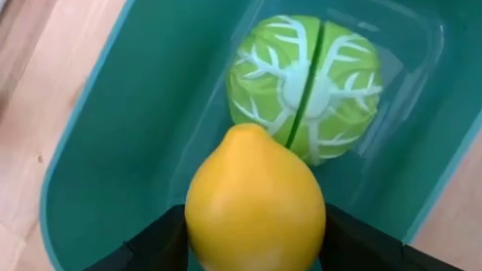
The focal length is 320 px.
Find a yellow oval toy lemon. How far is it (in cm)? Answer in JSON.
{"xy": [255, 220], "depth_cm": 8.1}
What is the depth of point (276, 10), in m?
0.14
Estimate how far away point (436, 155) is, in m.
0.10
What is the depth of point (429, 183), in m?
0.09
